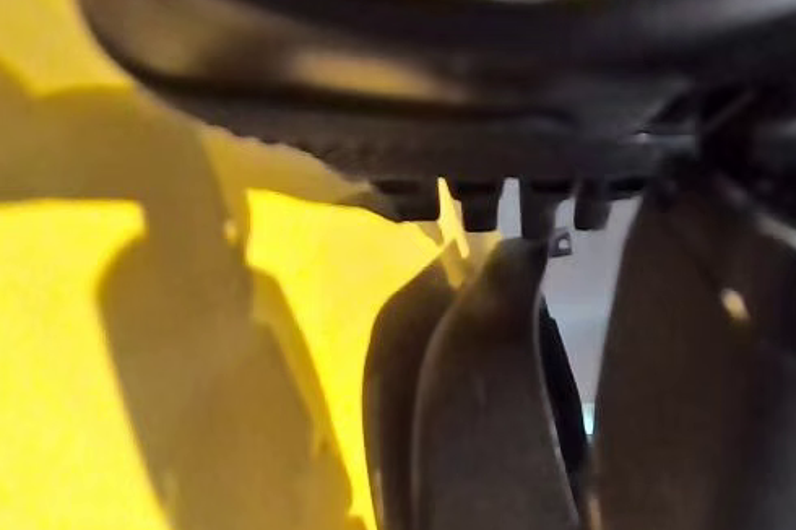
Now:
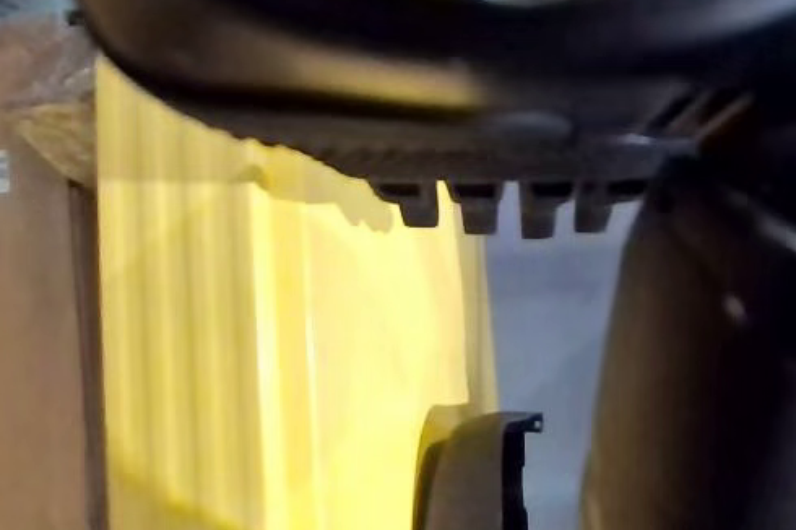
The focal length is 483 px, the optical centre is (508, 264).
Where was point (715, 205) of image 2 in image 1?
on the gripper
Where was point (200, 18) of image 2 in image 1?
on the gripper
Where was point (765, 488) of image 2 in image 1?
on the gripper
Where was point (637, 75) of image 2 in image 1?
on the gripper
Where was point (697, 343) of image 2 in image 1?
on the gripper
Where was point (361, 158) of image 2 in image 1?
on the gripper
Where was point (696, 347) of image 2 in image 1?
on the gripper
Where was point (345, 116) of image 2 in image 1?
on the gripper
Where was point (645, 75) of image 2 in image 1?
on the gripper
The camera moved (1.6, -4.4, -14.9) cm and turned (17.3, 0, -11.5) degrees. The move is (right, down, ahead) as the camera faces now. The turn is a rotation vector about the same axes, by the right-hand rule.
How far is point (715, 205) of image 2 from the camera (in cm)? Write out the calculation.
Same point in image 1: it moves with the camera, so can't triangulate
Depth by eye ≈ 5.1 cm
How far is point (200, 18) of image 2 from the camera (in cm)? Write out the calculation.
Same point in image 1: it moves with the camera, so can't triangulate
Depth by eye ≈ 4.6 cm
